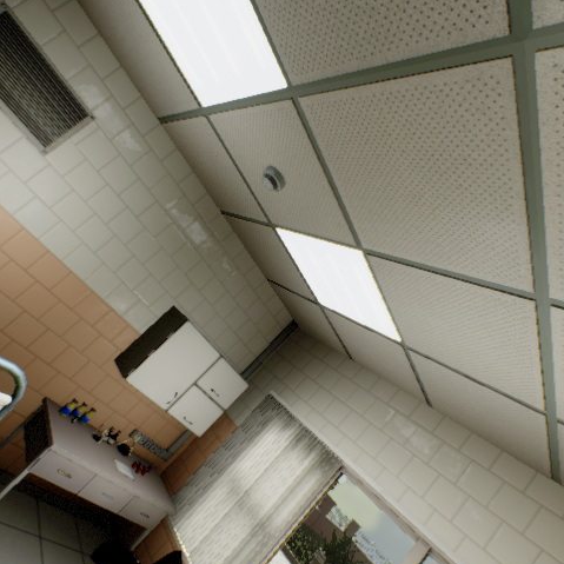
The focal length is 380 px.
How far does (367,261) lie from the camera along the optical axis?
2457 mm

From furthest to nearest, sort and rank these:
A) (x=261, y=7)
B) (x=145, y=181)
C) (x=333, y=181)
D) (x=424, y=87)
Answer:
1. (x=145, y=181)
2. (x=333, y=181)
3. (x=261, y=7)
4. (x=424, y=87)

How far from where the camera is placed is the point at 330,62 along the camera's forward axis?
5.01 feet

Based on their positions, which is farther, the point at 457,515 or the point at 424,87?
the point at 457,515

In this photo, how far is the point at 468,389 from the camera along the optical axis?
8.81 ft

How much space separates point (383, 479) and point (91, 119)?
3905 millimetres

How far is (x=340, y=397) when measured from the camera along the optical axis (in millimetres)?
4044

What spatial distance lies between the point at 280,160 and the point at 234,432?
3.15 meters

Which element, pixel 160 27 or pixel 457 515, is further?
pixel 457 515

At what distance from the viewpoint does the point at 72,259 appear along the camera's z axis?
127 inches

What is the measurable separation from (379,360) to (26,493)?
3695mm

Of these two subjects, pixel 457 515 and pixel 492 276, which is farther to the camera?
pixel 457 515

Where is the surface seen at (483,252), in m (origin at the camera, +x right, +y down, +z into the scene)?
(0.85, -0.12, 1.66)

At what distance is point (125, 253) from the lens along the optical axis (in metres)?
3.48

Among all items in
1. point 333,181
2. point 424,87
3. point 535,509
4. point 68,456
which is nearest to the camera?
point 424,87

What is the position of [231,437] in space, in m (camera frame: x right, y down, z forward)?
(-0.59, 1.78, 4.20)

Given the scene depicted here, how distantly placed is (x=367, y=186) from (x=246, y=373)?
3337mm

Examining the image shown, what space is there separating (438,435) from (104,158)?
3.76m

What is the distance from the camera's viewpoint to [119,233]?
3.41 metres

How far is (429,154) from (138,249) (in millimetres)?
2822

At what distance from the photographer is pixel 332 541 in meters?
12.8

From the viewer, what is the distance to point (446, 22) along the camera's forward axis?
113 cm

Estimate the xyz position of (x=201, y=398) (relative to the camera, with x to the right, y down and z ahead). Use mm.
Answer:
(-862, 1246, 3920)
